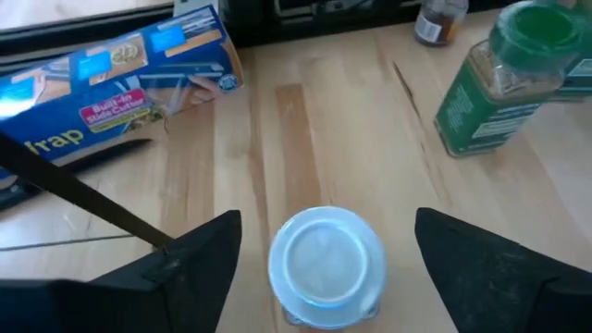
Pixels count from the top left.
> What distance is the white lid seen at <326, 264> from the camera at?
Approximately 11.4 centimetres.
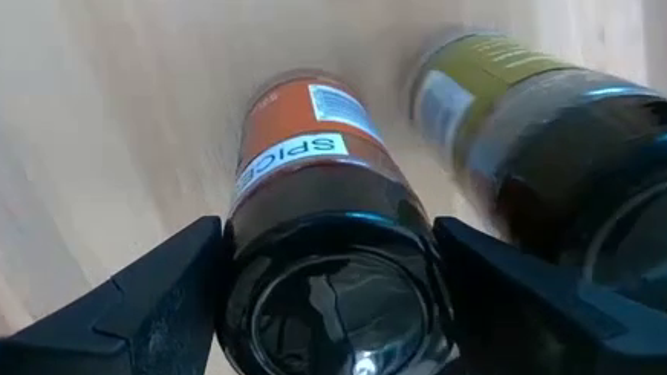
> What distance is the green-labelled jar seen at <580, 166> from the camera at?
Approximately 8.8 centimetres.
